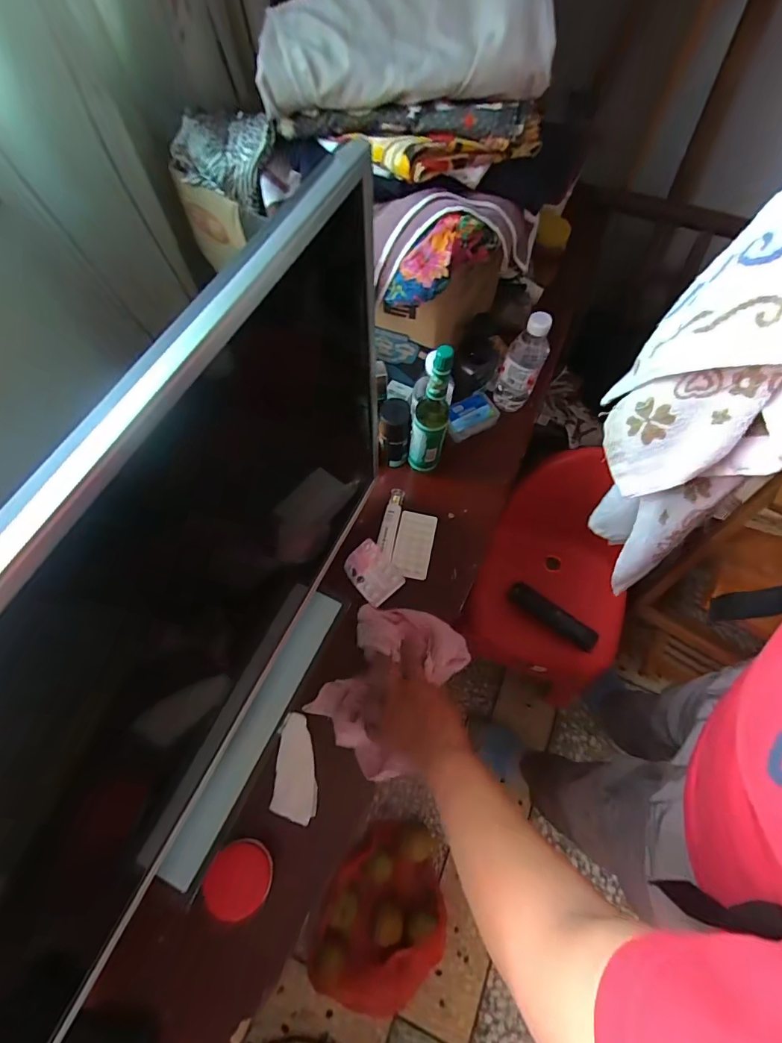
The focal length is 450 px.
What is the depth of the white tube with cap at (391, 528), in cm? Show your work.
Edges: (398, 488), (383, 554)
Real size parallel to the image plane ≈ 10.2 cm
Size in the image = √((398 − 383)² + (554 − 488)²) = 68 px
Depth = focal length × real size / size in the image = 450 × 10.2 / 68 = 67.5 cm
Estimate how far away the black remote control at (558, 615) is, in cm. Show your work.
Edges: (509, 588), (594, 647)
Real size parallel to the image plane ≈ 22.2 cm
Size in the image = √((594 − 509)² + (647 − 588)²) = 103 px
Depth = focal length × real size / size in the image = 450 × 22.2 / 103 = 97.0 cm
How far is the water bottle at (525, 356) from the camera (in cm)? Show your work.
Edges: (545, 312), (502, 411)
Real size parallel to the image plane ≈ 17.4 cm
Size in the image = √((545 − 502)² + (411 − 312)²) = 108 px
Depth = focal length × real size / size in the image = 450 × 17.4 / 108 = 72.5 cm
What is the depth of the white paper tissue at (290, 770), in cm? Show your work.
Edges: (305, 716), (291, 822)
Real size parallel to the image plane ≈ 13.2 cm
Size in the image = √((305 − 291)² + (822 − 716)²) = 107 px
Depth = focal length × real size / size in the image = 450 × 13.2 / 107 = 55.5 cm
